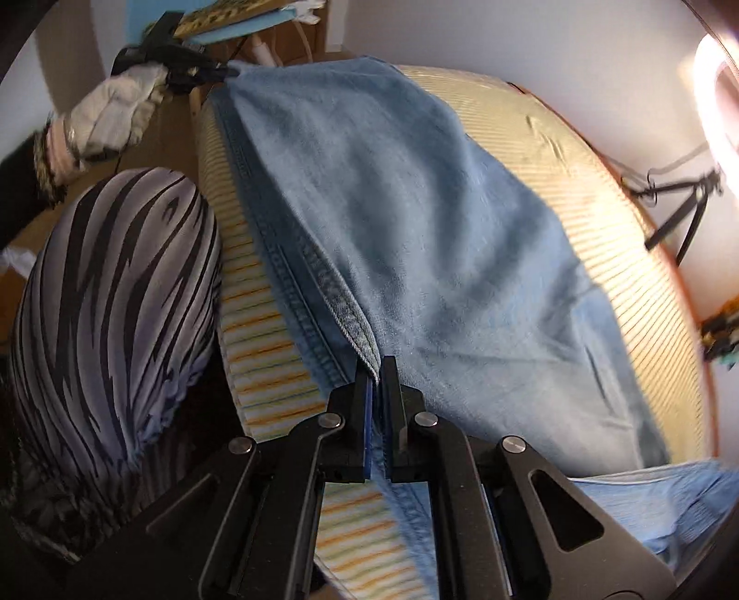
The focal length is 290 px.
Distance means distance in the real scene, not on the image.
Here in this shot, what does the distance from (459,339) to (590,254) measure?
7.64 inches

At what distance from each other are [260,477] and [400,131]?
0.253 m

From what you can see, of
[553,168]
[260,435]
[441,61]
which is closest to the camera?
[260,435]

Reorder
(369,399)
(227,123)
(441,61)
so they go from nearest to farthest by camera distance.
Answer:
1. (369,399)
2. (227,123)
3. (441,61)

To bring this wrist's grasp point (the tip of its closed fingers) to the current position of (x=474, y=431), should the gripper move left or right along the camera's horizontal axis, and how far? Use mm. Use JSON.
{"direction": "right", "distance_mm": 54}

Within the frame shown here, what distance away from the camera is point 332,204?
6.77 inches

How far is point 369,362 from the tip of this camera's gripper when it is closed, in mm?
20

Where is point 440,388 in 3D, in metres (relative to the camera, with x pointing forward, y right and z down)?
(0.137, 0.036, 0.047)

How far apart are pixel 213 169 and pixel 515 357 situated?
0.906 feet

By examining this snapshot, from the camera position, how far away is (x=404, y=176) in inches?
7.51

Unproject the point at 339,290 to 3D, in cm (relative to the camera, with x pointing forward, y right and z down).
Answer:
(13.2, -1.4, -0.4)

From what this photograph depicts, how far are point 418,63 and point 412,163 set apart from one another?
0.740 meters

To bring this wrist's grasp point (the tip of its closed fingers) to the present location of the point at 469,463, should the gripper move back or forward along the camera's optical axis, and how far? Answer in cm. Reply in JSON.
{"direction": "back", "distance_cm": 7.1}

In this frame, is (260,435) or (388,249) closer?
(260,435)

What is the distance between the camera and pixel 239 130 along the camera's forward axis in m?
0.209

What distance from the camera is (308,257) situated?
0.146m

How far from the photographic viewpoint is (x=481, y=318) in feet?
0.514

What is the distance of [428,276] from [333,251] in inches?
2.21

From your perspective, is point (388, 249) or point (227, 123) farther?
point (227, 123)

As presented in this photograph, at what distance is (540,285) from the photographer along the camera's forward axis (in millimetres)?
177

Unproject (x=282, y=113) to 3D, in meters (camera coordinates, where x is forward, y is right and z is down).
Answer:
(0.209, -0.080, -0.168)

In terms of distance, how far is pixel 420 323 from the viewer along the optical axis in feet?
0.488

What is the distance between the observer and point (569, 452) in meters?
0.127

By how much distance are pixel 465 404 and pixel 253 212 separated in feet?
0.592

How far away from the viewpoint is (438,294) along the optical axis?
15.8 centimetres

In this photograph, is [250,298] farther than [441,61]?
No

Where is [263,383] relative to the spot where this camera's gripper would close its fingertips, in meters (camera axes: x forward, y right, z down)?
(0.011, -0.059, 0.010)
